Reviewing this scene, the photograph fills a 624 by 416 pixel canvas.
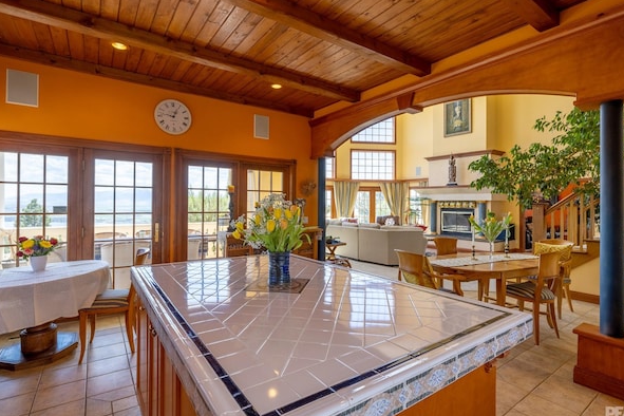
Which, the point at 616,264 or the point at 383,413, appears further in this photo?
the point at 616,264

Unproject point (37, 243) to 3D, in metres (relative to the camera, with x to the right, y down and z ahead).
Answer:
(-2.32, 0.30, 2.61)

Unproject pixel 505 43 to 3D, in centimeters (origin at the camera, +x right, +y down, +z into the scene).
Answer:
(162, -138, 254)

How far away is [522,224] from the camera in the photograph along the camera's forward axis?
7.81 meters

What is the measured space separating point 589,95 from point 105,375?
13.3ft

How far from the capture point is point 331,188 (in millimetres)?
11197

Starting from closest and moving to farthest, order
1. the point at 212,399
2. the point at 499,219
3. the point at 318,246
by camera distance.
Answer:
1. the point at 212,399
2. the point at 318,246
3. the point at 499,219

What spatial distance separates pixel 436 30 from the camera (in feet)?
8.32

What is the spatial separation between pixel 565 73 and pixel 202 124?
12.7 feet

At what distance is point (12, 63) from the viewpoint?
121 inches

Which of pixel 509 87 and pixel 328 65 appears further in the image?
pixel 328 65

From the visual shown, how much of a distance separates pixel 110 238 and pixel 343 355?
3.73 m

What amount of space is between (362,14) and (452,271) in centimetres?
247

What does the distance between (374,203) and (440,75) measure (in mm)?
8896

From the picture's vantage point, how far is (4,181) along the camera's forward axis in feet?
10.3

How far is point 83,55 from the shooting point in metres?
3.21

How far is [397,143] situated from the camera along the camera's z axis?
11.9 m

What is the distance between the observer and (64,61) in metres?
3.26

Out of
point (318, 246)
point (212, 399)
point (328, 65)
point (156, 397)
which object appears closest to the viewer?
point (212, 399)

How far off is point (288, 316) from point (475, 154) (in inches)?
359

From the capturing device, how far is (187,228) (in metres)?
4.12

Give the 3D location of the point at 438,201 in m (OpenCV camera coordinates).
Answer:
(3.97, -0.22, 9.56)

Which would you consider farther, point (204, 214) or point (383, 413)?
point (204, 214)
